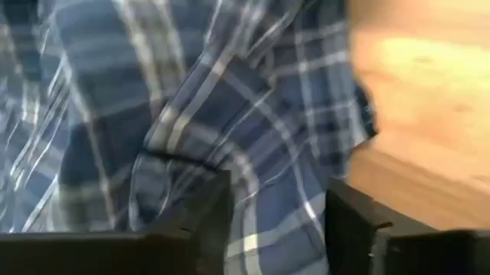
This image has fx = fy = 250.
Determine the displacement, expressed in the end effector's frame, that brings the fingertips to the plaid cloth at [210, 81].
28 mm to the left, 41 mm up, 18 mm forward.
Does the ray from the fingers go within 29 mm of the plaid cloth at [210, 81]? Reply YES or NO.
NO.
